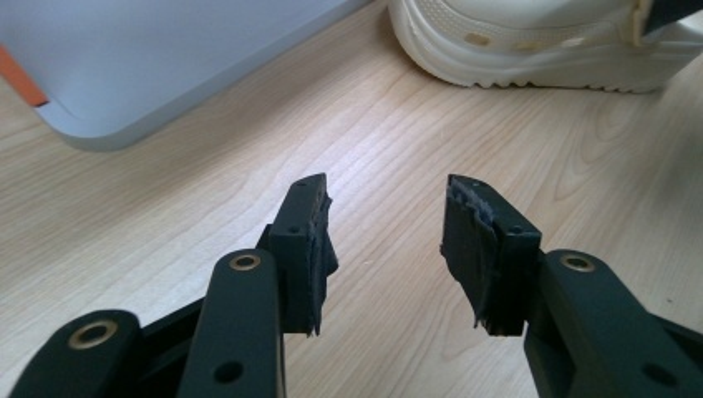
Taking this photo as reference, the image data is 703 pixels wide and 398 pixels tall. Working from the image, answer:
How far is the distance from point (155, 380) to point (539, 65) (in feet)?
0.904

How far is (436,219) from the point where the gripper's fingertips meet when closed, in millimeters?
94

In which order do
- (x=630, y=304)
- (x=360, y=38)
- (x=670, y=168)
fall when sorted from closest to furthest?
1. (x=630, y=304)
2. (x=360, y=38)
3. (x=670, y=168)

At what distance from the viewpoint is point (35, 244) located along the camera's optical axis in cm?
14.8

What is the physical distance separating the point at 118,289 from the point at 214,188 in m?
0.059

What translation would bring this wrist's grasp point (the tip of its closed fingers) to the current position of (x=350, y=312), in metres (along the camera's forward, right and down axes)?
(0.054, -0.010, 0.045)

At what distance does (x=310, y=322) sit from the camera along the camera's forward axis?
0.081m

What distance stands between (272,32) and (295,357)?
181mm

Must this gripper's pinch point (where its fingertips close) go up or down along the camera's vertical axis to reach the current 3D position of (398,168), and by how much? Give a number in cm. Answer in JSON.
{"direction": "up", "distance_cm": 2.5}

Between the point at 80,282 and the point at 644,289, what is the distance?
29.5 cm

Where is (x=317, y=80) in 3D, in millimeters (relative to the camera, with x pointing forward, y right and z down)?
(221, -21, -73)

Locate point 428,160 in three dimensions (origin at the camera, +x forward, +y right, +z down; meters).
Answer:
(0.215, 0.046, -0.023)

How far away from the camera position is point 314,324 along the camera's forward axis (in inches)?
3.25

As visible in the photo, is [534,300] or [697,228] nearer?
[534,300]

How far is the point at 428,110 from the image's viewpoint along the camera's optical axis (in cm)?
23.2

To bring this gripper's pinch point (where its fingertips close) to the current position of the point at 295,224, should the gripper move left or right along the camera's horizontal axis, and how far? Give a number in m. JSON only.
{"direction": "left", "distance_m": 0.022}

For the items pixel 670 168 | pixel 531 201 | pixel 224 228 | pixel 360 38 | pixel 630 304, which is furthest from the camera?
pixel 670 168

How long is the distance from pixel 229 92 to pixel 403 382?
17.5 cm

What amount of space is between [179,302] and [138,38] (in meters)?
0.144

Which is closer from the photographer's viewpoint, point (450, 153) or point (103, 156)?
point (103, 156)

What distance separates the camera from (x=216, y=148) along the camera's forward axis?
7.33 inches

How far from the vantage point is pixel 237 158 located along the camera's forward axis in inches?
7.35

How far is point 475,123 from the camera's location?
23.8 centimetres

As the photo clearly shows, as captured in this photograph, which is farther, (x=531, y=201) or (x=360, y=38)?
(x=360, y=38)

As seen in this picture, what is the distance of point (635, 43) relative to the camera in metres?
0.242

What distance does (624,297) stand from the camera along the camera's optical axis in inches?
2.37

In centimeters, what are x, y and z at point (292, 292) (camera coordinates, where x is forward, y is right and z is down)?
(7.8, -1.3, 2.0)
